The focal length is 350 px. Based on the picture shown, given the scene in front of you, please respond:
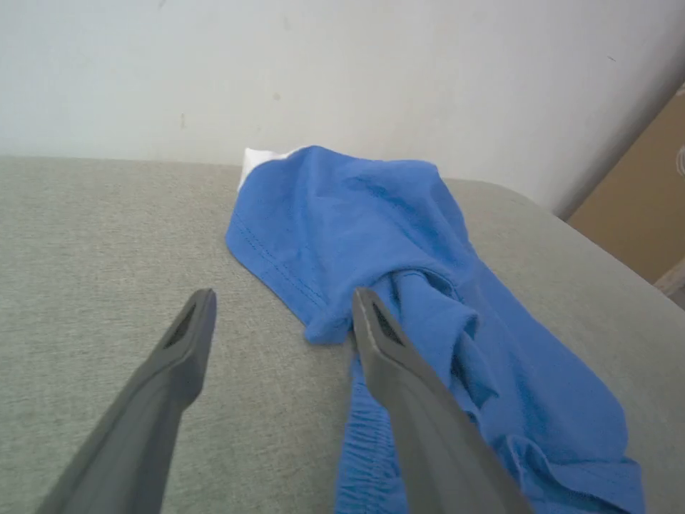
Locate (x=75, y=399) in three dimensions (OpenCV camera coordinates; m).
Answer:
(-0.110, 0.060, 0.133)

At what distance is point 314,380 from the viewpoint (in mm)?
181

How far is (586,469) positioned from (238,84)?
0.480 m

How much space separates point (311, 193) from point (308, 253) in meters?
0.043

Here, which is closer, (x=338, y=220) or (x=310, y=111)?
(x=338, y=220)

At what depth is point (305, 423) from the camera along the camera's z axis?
16.4 centimetres

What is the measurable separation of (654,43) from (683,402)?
31.42 inches

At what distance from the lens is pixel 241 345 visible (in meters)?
0.181

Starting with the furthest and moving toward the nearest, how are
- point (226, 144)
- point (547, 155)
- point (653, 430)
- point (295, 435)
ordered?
point (547, 155) > point (226, 144) > point (653, 430) > point (295, 435)

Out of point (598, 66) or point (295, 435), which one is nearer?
point (295, 435)

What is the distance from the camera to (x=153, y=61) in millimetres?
373

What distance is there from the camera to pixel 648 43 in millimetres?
733

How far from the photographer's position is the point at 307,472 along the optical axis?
0.493 ft

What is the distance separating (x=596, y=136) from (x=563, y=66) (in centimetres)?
28.6

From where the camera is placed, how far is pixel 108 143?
0.408 meters

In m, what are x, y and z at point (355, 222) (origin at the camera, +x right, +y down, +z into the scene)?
(0.007, -0.020, 0.215)

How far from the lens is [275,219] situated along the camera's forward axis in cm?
23.7

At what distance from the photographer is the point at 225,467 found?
13.9 centimetres

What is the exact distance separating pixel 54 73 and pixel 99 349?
366 mm

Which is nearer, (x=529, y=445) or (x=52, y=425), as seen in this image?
(x=52, y=425)

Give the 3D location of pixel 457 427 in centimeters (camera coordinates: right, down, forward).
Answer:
(1.9, 3.0, 6.4)

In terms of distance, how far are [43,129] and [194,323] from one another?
0.450m

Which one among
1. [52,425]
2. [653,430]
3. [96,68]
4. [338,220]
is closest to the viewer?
[52,425]
